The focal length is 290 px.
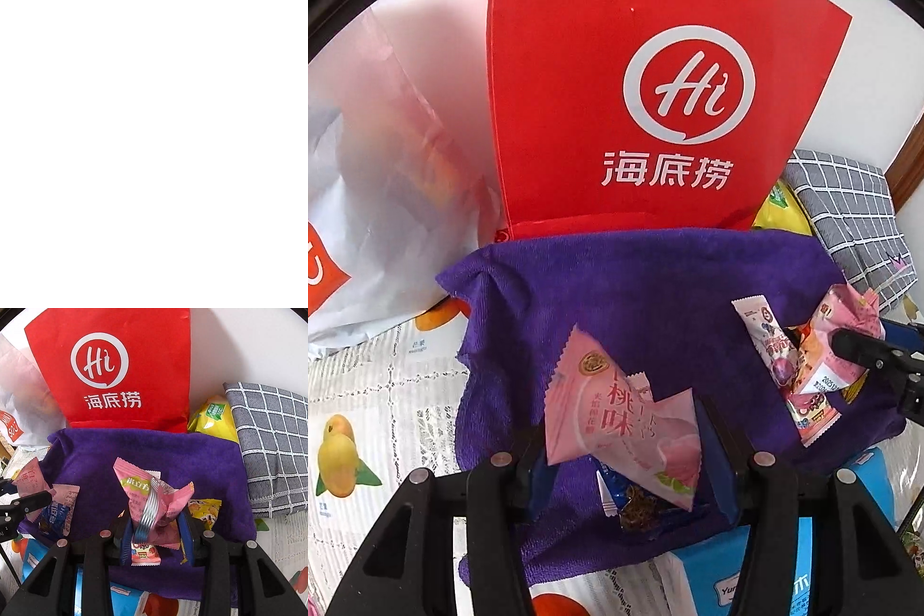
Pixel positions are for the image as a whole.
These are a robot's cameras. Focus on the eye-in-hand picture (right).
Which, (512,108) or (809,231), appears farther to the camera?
(809,231)

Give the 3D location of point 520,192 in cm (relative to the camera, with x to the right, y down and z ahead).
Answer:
(-6.2, -7.5, 17.2)

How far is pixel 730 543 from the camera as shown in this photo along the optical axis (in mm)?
89

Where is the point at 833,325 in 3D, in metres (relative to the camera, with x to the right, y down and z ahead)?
(0.132, 0.008, 0.142)

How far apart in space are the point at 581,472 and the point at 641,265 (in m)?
0.158

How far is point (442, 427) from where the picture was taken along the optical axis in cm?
15.1

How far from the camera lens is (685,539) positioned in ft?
0.329

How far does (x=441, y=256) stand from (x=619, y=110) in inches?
5.70

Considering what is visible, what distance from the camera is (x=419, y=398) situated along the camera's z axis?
159mm

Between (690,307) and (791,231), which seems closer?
(690,307)

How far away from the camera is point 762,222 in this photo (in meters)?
0.265

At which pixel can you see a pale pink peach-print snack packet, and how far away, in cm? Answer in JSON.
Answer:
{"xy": [623, 418], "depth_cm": 9.1}

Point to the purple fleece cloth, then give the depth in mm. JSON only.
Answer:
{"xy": [638, 285], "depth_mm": 227}

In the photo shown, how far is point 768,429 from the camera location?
0.172 meters

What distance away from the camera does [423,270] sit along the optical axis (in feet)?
0.533

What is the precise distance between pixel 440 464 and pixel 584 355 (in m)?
0.130

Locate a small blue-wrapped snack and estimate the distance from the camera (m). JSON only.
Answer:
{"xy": [633, 503], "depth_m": 0.117}

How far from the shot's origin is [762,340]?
199mm

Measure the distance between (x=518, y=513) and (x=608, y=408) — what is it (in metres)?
0.045
